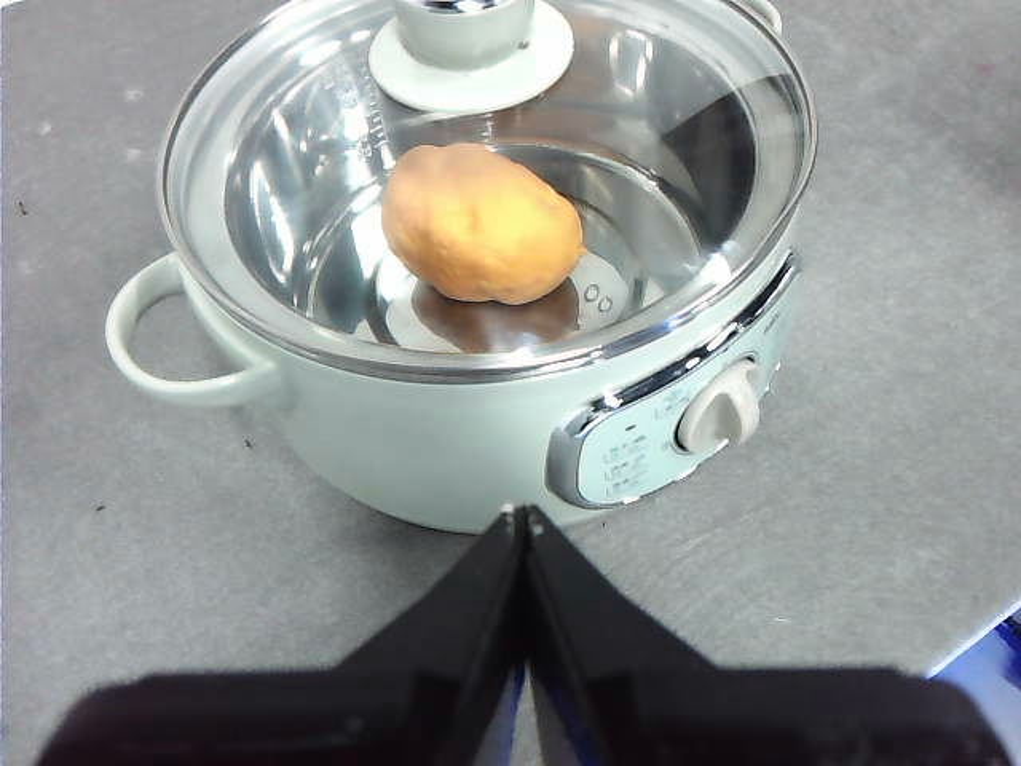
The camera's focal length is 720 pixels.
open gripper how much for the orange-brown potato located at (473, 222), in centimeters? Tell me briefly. Side to side, the width of the orange-brown potato located at (473, 222) is about 9.0cm.
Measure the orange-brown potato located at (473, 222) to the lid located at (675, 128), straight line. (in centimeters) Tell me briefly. From the orange-brown potato located at (473, 222) to the lid located at (675, 128) it is 9.8cm.
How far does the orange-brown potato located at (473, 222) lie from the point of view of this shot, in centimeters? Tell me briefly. The camera sees the orange-brown potato located at (473, 222) at a depth of 30.7cm.
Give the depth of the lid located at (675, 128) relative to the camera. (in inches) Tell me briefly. Measured from the camera, the lid located at (675, 128) is 12.5in away.
